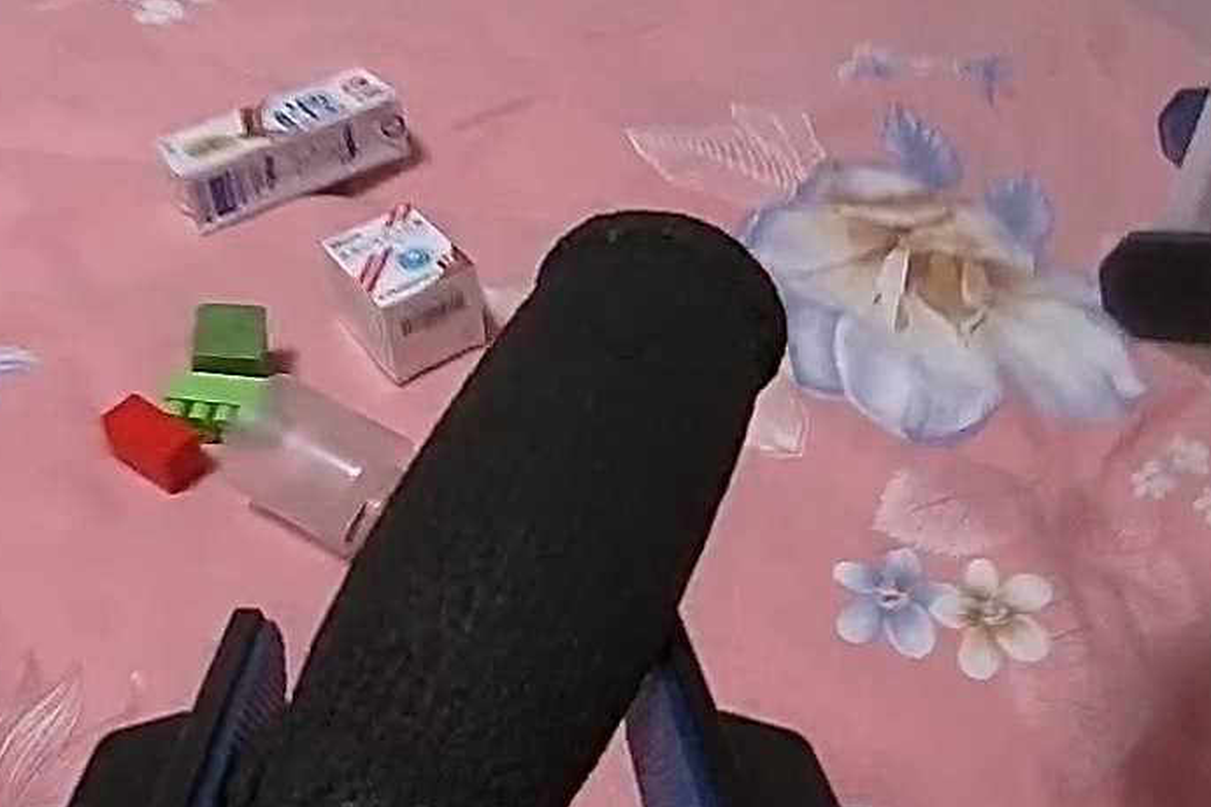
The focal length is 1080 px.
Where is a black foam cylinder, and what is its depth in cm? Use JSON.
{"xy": [537, 560], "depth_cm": 9.8}
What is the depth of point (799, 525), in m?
0.374
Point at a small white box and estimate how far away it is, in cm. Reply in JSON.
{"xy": [408, 292], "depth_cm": 42.1}
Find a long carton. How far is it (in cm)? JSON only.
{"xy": [288, 142], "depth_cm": 51.8}
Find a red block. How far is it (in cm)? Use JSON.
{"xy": [151, 441], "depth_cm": 40.3}
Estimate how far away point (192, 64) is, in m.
0.659
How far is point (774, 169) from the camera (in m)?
0.541
